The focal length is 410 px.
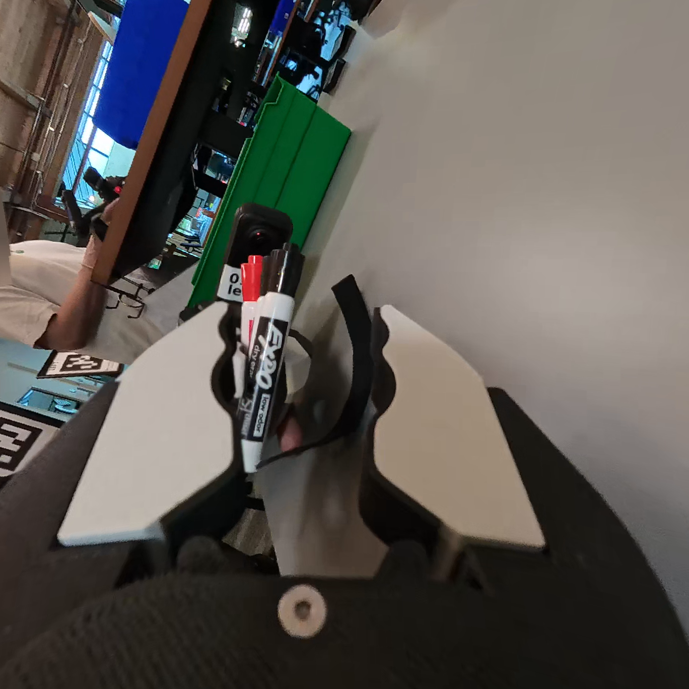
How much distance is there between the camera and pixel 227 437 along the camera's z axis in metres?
0.078

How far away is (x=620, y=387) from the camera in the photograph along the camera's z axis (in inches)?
4.89

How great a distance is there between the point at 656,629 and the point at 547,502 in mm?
19

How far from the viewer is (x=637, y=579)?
6.4 cm

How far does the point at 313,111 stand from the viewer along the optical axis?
443 mm

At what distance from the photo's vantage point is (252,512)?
546mm

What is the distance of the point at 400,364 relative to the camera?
0.337 feet

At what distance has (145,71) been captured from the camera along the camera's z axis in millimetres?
714

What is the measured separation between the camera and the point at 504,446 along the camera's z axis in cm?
8.3

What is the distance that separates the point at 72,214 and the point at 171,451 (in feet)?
3.283

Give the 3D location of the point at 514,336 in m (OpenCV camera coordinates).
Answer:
(0.064, -0.004, 0.163)

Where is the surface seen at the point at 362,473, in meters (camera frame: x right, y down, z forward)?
(0.003, 0.026, 0.083)

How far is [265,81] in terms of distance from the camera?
11.600ft

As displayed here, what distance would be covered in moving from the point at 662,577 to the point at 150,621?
11.2 cm

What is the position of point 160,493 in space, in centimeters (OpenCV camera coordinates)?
(-3.1, 2.5, 6.6)

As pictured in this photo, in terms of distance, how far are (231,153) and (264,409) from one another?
2.555ft
